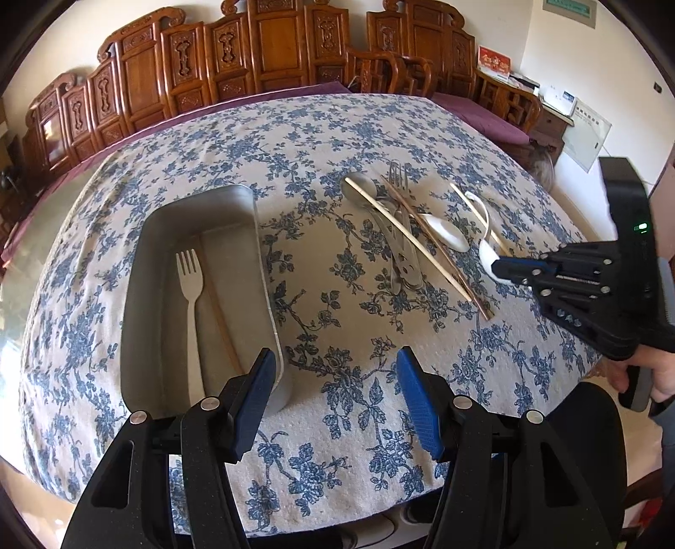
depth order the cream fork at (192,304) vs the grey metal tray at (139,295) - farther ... cream fork
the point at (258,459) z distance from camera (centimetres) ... 15.2
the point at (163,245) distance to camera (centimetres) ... 23.5
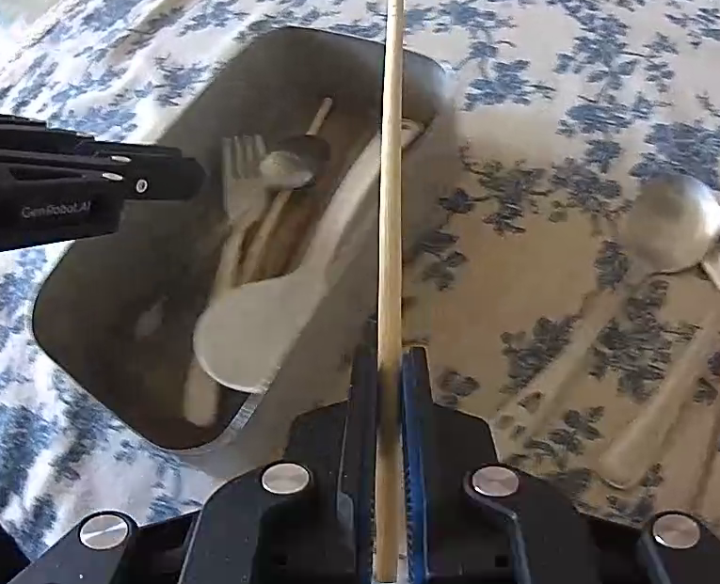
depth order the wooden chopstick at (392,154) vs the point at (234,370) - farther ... point at (234,370)
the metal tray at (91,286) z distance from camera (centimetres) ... 25.8
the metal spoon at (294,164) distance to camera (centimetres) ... 29.8
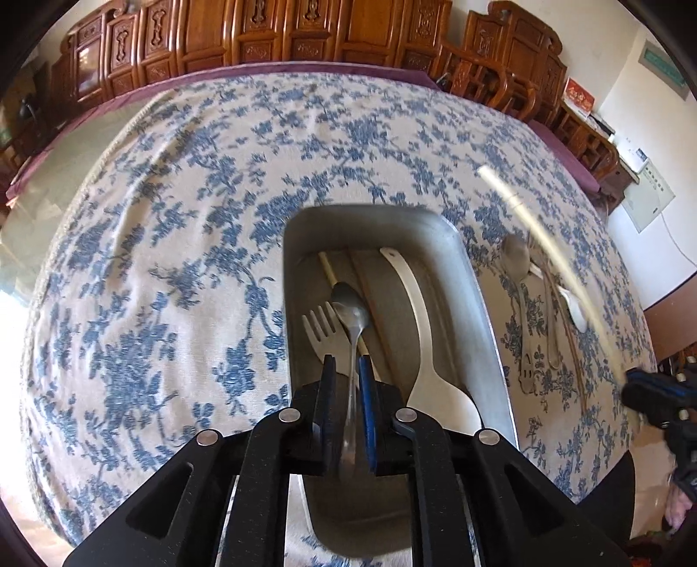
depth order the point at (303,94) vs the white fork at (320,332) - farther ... point at (303,94)
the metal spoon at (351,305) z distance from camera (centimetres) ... 19.2
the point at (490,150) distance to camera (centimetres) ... 37.3
